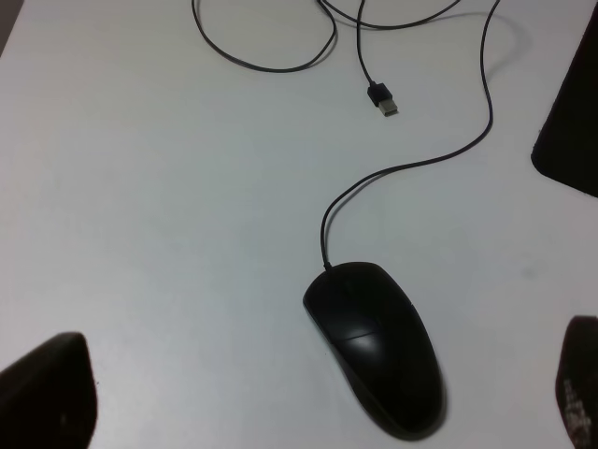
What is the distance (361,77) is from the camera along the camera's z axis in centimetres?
51.6

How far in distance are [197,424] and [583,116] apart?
37.3 cm

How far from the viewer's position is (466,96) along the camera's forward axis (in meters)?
0.498

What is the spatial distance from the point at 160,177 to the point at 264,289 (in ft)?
0.434

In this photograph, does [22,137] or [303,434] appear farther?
[22,137]

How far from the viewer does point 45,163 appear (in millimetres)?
458

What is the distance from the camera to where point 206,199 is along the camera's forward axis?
432mm

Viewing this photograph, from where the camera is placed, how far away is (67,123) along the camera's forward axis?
48.5 cm

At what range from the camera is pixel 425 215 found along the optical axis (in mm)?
422

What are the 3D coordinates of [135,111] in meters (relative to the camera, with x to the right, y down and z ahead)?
(-0.141, -0.094, 0.494)

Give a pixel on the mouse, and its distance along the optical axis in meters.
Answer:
[374, 346], 0.335 meters

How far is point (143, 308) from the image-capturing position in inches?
14.91

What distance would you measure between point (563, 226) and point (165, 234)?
0.288 meters

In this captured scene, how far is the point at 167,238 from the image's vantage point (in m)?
0.412

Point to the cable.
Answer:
(411, 165)

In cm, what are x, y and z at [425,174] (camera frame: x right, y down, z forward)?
(10.0, -3.6, 44.6)

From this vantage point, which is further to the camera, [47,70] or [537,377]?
[47,70]

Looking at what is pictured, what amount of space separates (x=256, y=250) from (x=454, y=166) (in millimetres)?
173
